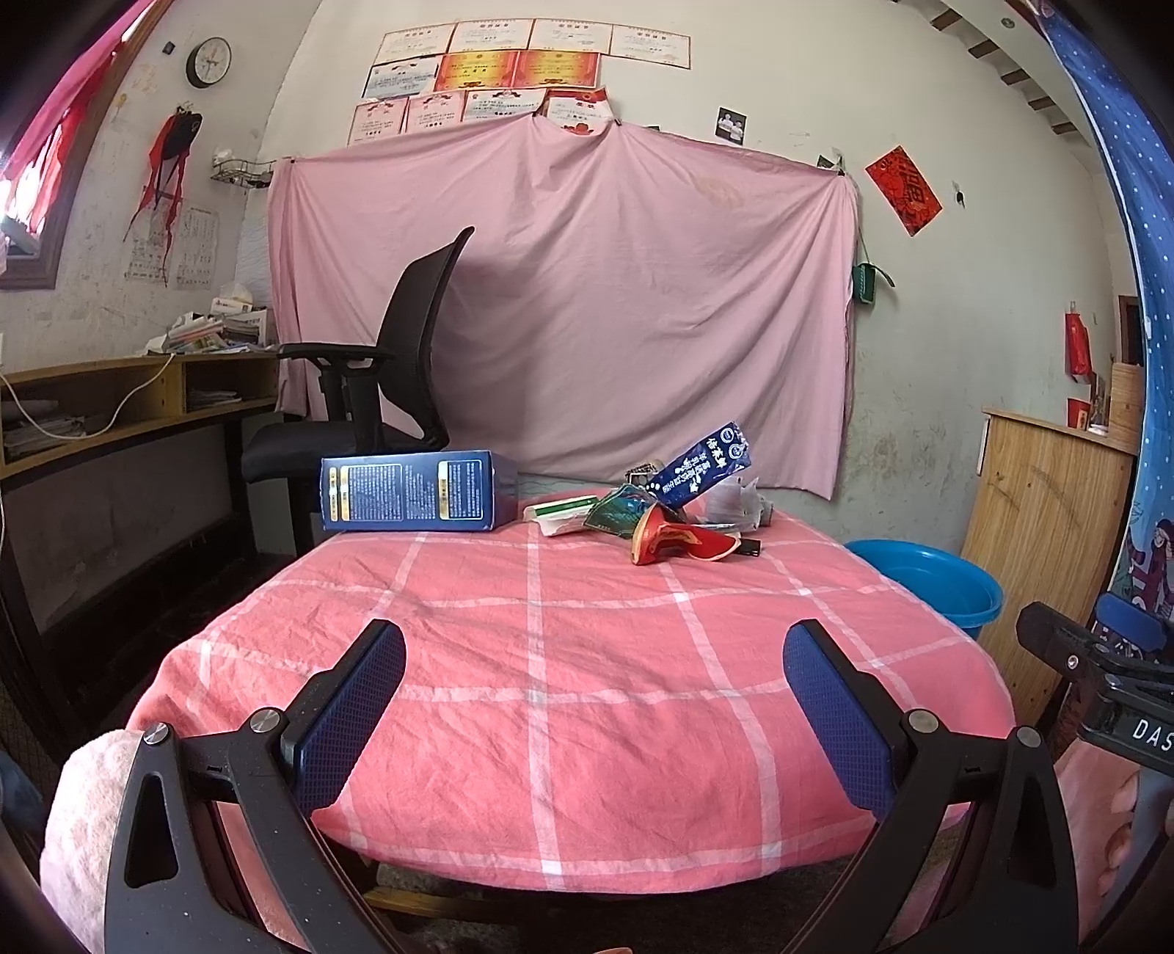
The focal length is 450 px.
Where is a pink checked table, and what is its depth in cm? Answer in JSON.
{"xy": [588, 661], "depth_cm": 24.3}
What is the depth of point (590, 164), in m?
1.065
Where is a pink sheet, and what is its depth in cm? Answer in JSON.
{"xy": [566, 309], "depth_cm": 118.1}
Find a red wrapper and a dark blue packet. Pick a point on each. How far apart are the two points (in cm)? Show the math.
Red wrapper: pixel (679, 544), depth: about 36.4 cm
Dark blue packet: pixel (701, 467), depth: about 35.3 cm
Offset across the image: about 6.5 cm
Depth offset = 36.4 - 35.3 = 1.1 cm
Distance = sqrt(offset across the image^2 + depth offset^2) = sqrt(6.5^2 + 1.1^2) = 6.6 cm
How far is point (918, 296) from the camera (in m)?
1.235
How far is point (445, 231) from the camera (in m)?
1.080
